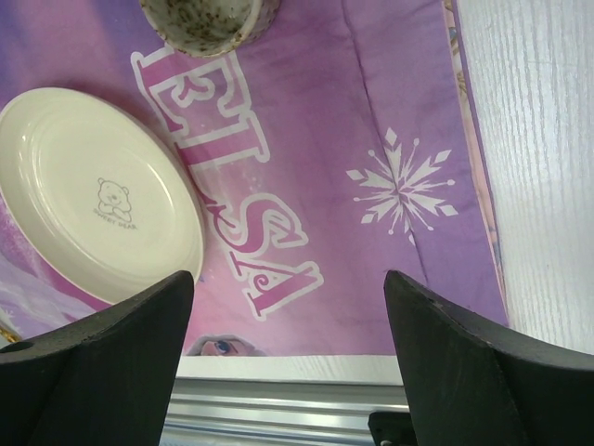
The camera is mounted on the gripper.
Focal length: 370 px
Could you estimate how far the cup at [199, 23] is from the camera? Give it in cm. 21.7 cm
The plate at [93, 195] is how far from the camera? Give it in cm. 31.6 cm
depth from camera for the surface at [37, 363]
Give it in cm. 5.9 cm
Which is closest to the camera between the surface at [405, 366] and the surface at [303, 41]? The surface at [405, 366]
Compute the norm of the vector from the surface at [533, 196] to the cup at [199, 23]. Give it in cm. 22.5 cm
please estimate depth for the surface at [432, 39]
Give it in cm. 18.9 cm
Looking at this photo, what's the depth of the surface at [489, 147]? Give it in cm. 20.8 cm
